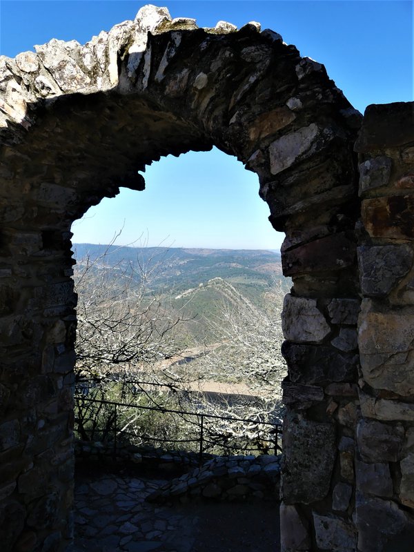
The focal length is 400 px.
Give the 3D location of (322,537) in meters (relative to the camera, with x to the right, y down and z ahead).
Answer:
(0.44, 1.00, 1.53)

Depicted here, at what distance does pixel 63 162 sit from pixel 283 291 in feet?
30.4

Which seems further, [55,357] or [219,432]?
[219,432]

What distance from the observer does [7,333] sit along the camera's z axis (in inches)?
105

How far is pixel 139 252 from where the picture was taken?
771cm

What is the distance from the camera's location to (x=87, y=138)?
239 centimetres

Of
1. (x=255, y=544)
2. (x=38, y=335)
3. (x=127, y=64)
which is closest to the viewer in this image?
(x=127, y=64)

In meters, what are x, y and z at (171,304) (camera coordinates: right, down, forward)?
(-0.67, 0.54, 7.52)

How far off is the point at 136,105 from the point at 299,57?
88 cm

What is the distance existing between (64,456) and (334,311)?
99.1 inches

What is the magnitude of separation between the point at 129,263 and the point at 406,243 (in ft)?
21.0

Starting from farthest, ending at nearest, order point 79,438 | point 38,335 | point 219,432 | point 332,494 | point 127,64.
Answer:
1. point 219,432
2. point 79,438
3. point 38,335
4. point 127,64
5. point 332,494

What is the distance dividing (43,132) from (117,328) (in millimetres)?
4680

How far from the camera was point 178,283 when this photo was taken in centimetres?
1014

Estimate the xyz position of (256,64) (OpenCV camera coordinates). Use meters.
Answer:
(0.21, -0.88, 1.66)

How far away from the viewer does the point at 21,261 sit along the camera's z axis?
9.05 ft

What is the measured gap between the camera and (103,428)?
5.96 m

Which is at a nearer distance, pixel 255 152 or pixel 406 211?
pixel 406 211

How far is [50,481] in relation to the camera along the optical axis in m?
2.95

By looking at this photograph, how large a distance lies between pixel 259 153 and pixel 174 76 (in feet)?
1.82

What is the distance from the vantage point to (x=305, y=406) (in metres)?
1.60

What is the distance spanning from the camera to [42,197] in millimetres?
2732
